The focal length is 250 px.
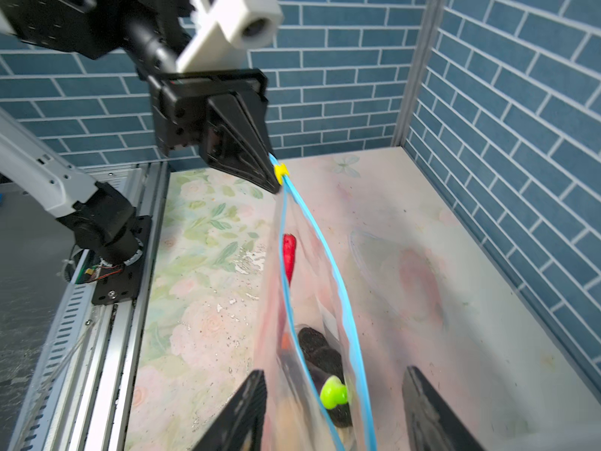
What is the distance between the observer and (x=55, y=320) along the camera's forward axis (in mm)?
478

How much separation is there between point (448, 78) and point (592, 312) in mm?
561

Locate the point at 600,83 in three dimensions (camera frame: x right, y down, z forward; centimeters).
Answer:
(44.3, -19.8, 33.2)

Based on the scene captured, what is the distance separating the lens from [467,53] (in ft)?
1.831

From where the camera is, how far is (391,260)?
1.759 ft

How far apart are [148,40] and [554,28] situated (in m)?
0.586

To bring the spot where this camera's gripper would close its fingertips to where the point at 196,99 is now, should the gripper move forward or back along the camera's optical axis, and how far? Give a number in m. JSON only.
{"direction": "forward", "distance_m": 0.103}

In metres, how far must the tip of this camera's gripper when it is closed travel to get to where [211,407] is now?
0.376

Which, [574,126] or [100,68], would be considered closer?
[574,126]

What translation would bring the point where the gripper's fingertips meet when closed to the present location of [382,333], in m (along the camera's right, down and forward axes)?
(0.138, 0.128, 0.346)

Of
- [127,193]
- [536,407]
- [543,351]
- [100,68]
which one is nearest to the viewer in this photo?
[536,407]

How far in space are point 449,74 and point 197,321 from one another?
0.776 meters

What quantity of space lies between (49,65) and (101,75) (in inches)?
3.20

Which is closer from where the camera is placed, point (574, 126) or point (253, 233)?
point (574, 126)

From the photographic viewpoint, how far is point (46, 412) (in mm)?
390

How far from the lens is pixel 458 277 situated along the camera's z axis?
504mm

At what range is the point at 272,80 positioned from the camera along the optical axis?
26.71 inches

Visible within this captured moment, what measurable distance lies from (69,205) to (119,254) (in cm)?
12.2

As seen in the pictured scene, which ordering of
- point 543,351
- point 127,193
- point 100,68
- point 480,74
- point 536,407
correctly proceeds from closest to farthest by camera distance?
point 536,407 < point 543,351 < point 480,74 < point 100,68 < point 127,193

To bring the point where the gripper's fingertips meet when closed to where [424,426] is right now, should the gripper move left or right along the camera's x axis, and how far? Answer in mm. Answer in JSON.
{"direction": "right", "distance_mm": 24}

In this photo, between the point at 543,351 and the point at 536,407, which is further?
the point at 543,351

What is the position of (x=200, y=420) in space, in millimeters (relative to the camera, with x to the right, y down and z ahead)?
(-142, 261, 371)

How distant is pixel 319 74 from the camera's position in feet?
2.262

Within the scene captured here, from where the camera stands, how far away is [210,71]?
21.2 cm

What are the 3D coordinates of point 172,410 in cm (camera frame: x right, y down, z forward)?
(-18.2, 25.1, 38.1)

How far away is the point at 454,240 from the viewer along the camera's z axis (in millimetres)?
569

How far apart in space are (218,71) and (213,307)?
14.99 inches
